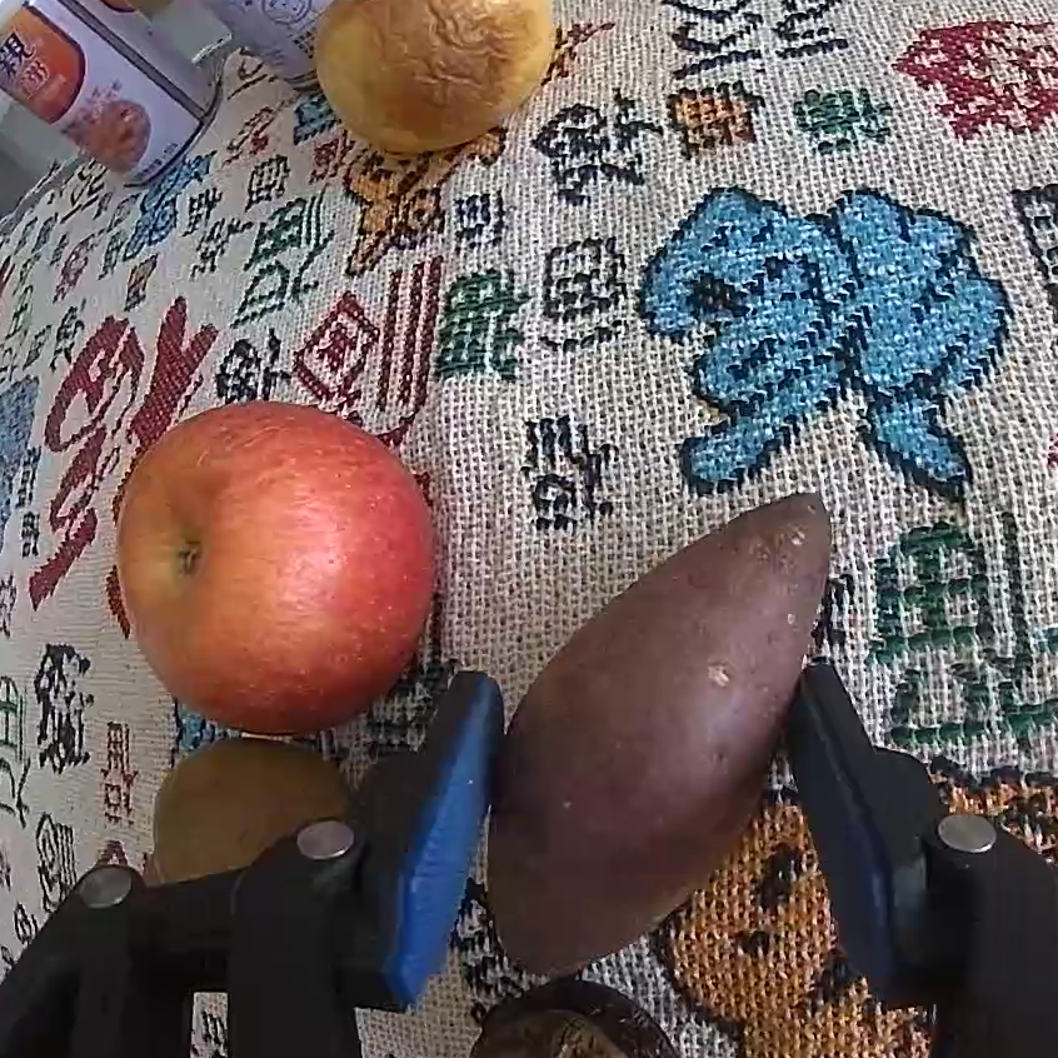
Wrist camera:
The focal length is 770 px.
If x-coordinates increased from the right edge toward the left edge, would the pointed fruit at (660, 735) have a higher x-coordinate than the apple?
No.
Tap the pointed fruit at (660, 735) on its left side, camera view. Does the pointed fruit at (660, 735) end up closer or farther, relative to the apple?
Farther.
